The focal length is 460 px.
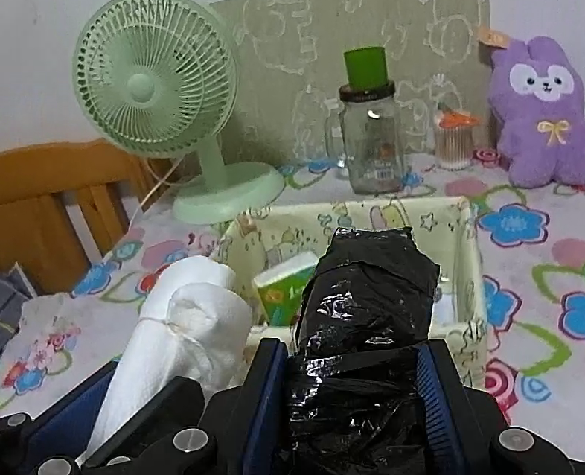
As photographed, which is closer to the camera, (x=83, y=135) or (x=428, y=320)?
(x=428, y=320)

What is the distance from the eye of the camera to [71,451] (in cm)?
12.2

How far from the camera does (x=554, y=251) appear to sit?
1.331ft

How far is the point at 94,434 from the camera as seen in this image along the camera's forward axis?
127 mm

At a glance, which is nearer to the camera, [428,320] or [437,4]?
[428,320]

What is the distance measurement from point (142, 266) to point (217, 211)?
13.0cm

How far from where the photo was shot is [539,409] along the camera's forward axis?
0.266 metres

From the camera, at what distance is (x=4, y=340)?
0.810 m

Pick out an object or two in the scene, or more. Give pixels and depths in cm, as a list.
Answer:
- yellow basket [467, 249]: 28.9 cm
- green packet [285, 293]: 34.0 cm

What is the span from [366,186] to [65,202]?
25.99 inches

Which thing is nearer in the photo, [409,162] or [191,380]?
[191,380]

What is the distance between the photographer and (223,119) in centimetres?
53.7

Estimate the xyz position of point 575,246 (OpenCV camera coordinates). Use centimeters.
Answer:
(28.6, 1.0, 40.2)

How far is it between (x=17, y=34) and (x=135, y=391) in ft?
2.929

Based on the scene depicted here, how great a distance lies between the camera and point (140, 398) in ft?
0.434

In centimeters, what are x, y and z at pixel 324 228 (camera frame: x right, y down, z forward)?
(2.7, -0.8, 38.0)

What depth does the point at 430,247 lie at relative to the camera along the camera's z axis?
36.2 cm

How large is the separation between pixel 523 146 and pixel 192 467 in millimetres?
556
